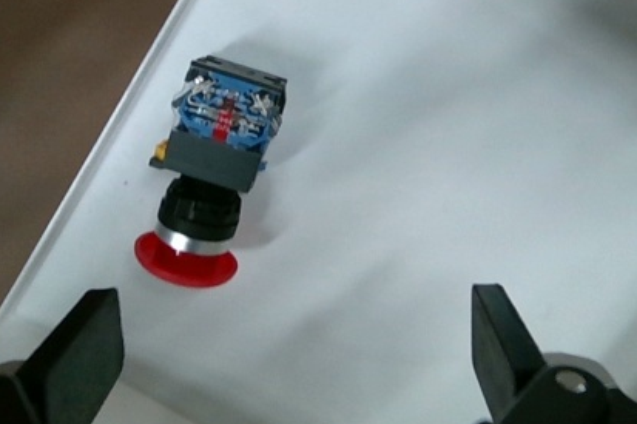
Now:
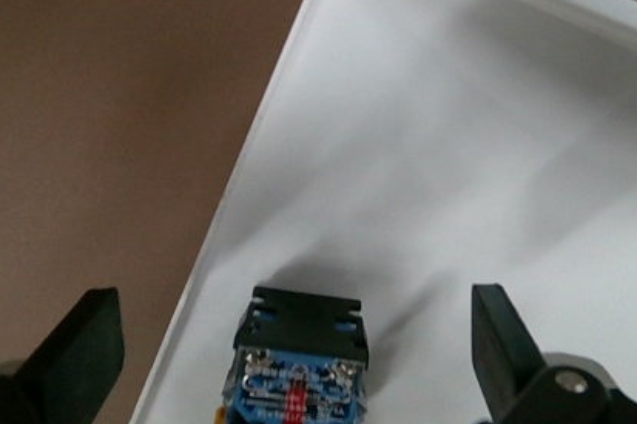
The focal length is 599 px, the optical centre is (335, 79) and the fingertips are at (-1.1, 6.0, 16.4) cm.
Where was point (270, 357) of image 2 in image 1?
[212, 79]
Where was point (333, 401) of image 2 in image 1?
[252, 120]
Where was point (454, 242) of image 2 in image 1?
[367, 51]
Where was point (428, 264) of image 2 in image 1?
[343, 58]
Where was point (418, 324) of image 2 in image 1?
[330, 103]
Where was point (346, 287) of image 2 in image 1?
[277, 66]
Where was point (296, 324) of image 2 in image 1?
[235, 70]
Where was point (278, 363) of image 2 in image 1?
[216, 84]
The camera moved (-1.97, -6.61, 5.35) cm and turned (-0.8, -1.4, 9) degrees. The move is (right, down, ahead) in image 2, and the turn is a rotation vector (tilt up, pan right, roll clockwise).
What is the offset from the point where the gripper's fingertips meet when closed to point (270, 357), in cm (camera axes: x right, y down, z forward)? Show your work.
Same point in image 1: (212, 79)
Lens distortion: small
Corrected for the turn = (212, 79) rotated by (0.8, 1.4, -9) degrees = (228, 89)
Parallax in y = 89 - 357 = -268 px
Pixels from centre = 89 - 79 = 10 px
Depth = (focal length * move down - pixels from centre * move ahead) / parallax = (599 * (-6.61) - 10 * 5.35) / (-268) = (-3959.39 - 53.5) / (-268) = -4012.89 / (-268) = 15.0 cm
Right of the camera = (x - centre x) * depth / focal length = (270 - 335) * 15.0 / 599 = -1.6 cm
Down from the camera = (y - centre y) * depth / focal length = (357 - 79) * 15.0 / 599 = 7.0 cm
Offset = (right, down, depth) - fingertips = (-1.6, 7.0, 15.0) - (-1.1, 6.0, 16.4) = (-0.5, 1.0, -1.4) cm
Would closing now pinch that exact spot? yes
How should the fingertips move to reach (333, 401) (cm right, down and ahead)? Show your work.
Same point in image 1: (252, 120)
Lens distortion: small
Corrected for the turn = (252, 120) rotated by (0.8, 1.4, -9) degrees = (274, 123)
Parallax in y = 123 - 401 = -278 px
Pixels from centre = 123 - 79 = 44 px
Depth = (focal length * move down - pixels from centre * move ahead) / parallax = (599 * (-6.61) - 44 * 5.35) / (-278) = (-3959.39 - 235.4) / (-278) = -4194.79 / (-278) = 15.1 cm
Right of the camera = (x - centre x) * depth / focal length = (333 - 335) * 15.1 / 599 = -0.1 cm
Down from the camera = (y - centre y) * depth / focal length = (401 - 79) * 15.1 / 599 = 8.1 cm
Offset = (right, down, depth) - fingertips = (-0.1, 8.1, 15.1) - (-1.1, 6.0, 16.4) = (1.0, 2.1, -1.3) cm
Would closing now pinch that exact spot? no
